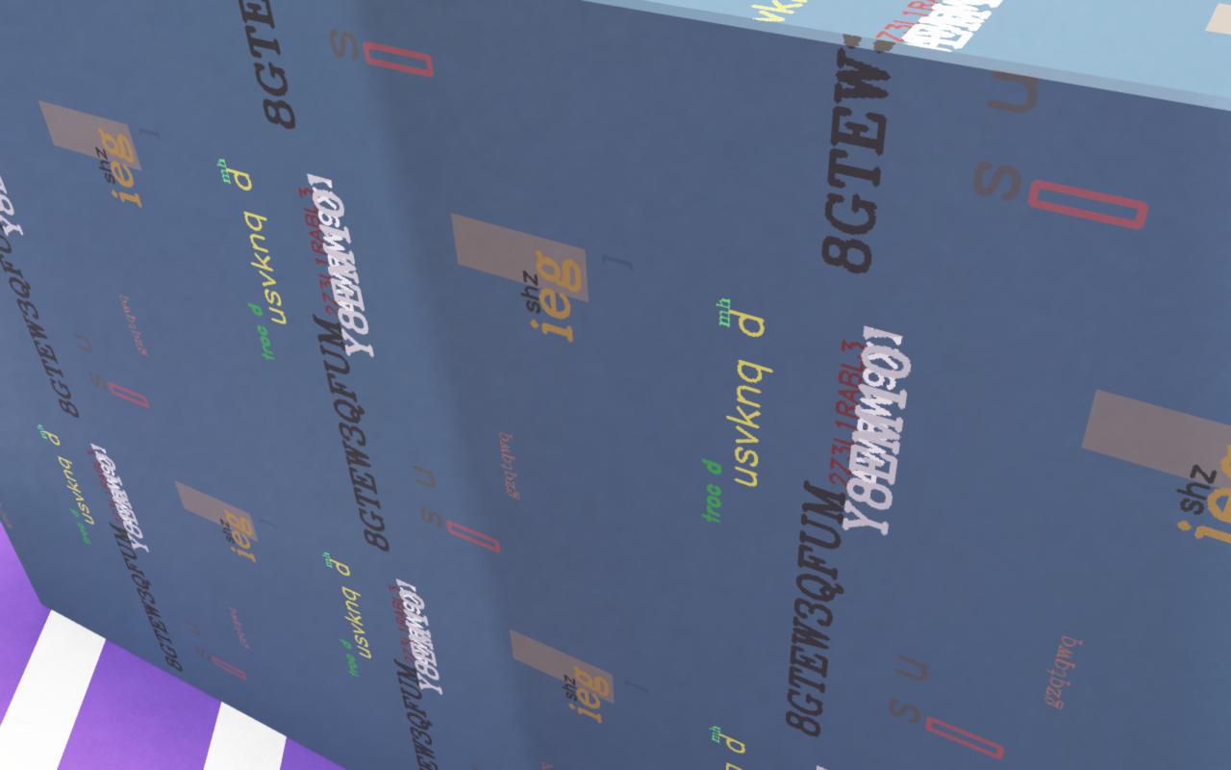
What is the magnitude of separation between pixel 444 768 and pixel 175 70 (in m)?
0.156

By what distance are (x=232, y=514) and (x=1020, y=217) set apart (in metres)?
0.176

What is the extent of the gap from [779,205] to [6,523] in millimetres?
257

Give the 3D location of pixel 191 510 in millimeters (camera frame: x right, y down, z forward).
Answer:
(-89, 26, 250)

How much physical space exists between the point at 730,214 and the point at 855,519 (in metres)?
0.044

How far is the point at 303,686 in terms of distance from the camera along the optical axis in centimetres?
27.1

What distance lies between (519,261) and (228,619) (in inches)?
6.02

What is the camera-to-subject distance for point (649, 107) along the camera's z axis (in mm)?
134

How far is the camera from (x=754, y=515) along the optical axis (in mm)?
162

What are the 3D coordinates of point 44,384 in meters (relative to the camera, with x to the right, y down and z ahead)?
(-0.121, 0.000, 0.252)

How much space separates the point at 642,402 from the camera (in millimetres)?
161

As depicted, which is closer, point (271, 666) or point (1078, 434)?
point (1078, 434)

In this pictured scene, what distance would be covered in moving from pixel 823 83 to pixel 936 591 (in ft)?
0.224

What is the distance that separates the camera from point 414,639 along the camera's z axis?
0.231 m

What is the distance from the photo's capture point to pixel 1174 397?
121mm

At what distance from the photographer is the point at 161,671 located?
311 mm

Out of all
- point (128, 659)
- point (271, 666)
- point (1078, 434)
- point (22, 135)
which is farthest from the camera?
point (128, 659)

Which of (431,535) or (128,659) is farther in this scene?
(128,659)

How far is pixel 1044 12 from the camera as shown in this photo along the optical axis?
0.120 meters

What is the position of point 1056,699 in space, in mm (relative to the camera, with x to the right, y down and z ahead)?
(57, 40, 152)

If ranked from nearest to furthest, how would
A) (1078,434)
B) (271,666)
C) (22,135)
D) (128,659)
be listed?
(1078,434) → (22,135) → (271,666) → (128,659)

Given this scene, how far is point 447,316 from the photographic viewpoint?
0.172 metres

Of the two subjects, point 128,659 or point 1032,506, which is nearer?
point 1032,506
